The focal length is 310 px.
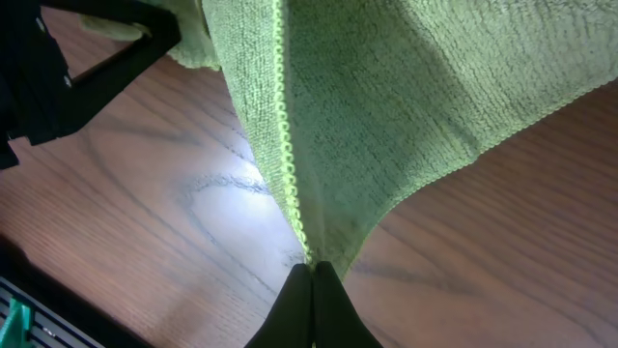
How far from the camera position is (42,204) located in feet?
0.89

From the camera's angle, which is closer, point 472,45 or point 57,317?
point 472,45

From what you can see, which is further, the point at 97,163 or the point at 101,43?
the point at 97,163

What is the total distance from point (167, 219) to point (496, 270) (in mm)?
220

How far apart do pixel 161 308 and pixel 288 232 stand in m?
0.14

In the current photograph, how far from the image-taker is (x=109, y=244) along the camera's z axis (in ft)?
0.85

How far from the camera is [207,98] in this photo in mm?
198

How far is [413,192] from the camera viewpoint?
6.95 inches

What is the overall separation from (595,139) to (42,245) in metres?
0.41

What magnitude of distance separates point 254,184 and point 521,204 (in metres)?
0.15

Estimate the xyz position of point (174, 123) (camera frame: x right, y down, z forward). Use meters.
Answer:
(-0.089, -0.033, 0.210)

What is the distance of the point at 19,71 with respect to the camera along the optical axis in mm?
115

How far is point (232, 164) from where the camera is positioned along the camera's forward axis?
0.674 feet

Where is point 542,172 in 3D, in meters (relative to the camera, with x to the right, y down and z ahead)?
(0.118, 0.000, 0.156)

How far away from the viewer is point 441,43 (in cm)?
14.6

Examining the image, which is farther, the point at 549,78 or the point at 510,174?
the point at 510,174

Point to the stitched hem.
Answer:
[281, 126]

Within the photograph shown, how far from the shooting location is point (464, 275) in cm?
18.0
